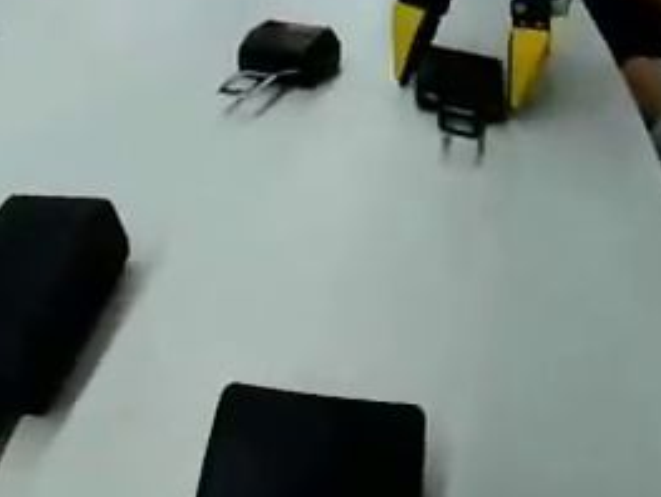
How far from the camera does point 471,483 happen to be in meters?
0.132

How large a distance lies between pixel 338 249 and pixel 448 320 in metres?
0.049

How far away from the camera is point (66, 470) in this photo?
5.03 inches

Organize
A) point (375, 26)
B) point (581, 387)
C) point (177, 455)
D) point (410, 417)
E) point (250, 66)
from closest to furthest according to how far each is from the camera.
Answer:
point (410, 417) < point (177, 455) < point (581, 387) < point (250, 66) < point (375, 26)

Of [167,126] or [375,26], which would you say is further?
[375,26]

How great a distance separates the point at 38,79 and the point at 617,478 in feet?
1.287

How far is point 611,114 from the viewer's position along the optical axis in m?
0.303

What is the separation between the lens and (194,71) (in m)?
0.311

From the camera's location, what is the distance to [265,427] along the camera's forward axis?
0.105 m

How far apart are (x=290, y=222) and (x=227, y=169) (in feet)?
0.153

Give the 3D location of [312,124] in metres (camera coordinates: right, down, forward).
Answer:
(-0.008, -0.063, 0.263)

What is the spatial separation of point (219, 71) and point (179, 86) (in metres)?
0.029

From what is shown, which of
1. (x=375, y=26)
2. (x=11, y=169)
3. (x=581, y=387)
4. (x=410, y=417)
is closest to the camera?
(x=410, y=417)

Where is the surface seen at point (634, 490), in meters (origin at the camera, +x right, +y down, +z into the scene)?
(0.094, 0.069, 0.129)

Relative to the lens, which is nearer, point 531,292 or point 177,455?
point 177,455

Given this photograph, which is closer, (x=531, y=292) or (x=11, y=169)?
(x=531, y=292)

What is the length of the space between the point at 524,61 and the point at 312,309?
0.194 meters

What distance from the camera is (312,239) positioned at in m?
0.200

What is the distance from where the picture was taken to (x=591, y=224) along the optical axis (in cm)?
21.7

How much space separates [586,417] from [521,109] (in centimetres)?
19.9

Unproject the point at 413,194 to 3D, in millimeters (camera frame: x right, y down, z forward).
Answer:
(35, -23, 223)

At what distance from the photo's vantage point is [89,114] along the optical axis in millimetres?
274

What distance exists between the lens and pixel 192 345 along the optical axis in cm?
16.3
